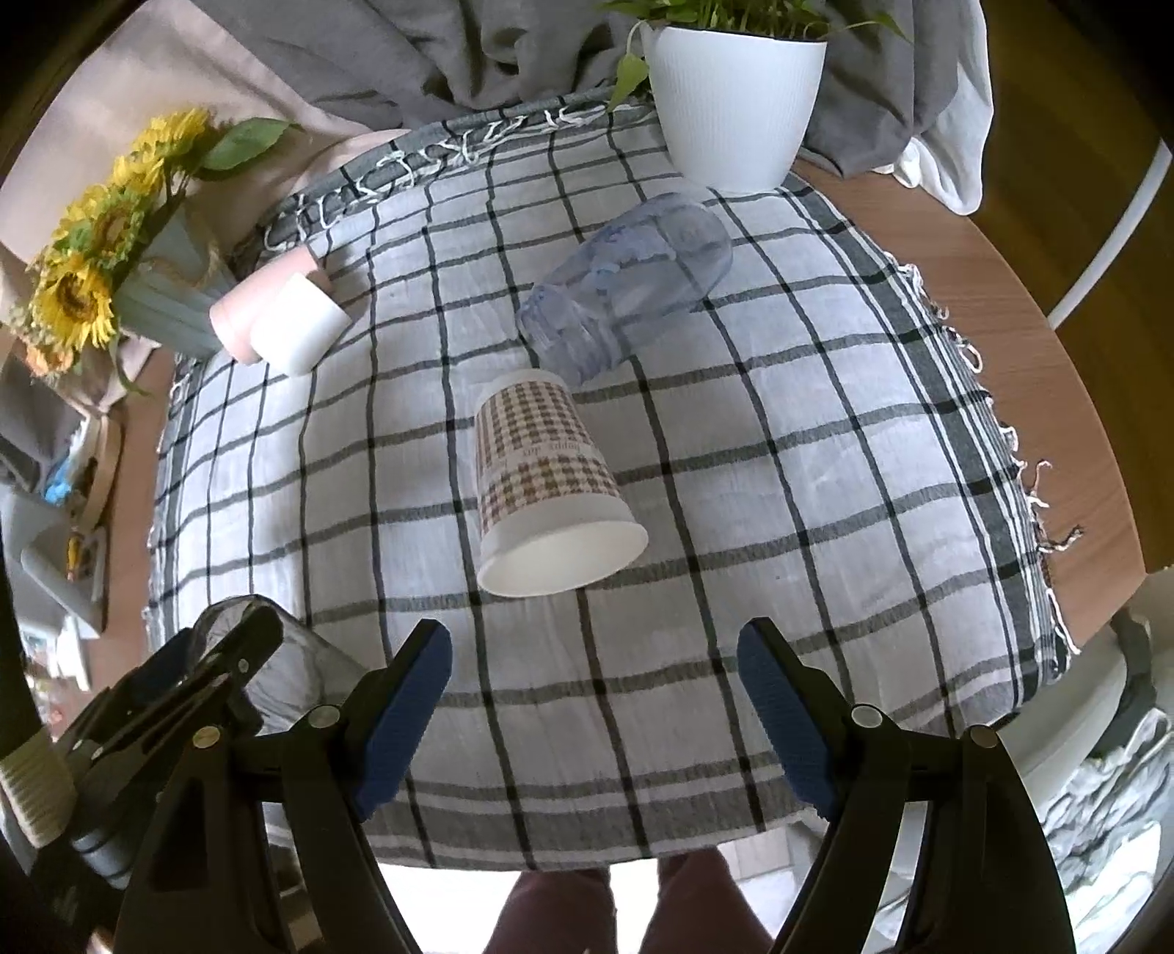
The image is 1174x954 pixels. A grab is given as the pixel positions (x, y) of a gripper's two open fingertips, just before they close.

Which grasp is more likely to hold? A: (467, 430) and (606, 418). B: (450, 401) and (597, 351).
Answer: A

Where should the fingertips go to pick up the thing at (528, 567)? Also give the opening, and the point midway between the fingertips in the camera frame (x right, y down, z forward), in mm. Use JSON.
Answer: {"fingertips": [[464, 494], [627, 448]], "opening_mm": 79, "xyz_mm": [-23, -15, 205]}

